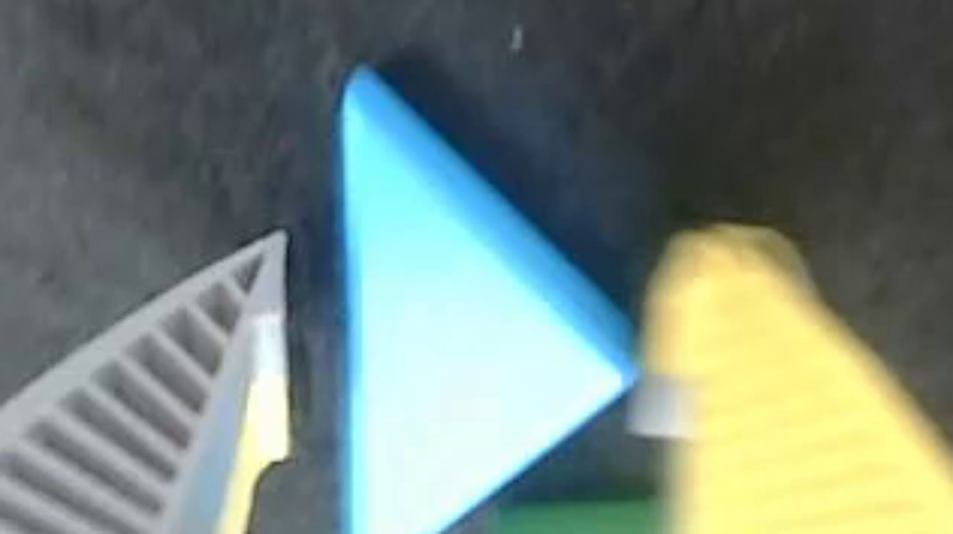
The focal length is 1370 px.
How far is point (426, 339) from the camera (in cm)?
10.4
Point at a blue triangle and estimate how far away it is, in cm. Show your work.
Pixel: (435, 339)
Endpoints: (342, 330), (631, 330)
Span in the image = 631 - 342 = 289 px
Actual span ≈ 2.2 cm
Depth = focal length * actual span / span in the image = 1370 * 2.2 / 289 = 10.4 cm
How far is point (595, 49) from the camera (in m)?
0.095
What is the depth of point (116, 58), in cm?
9.9
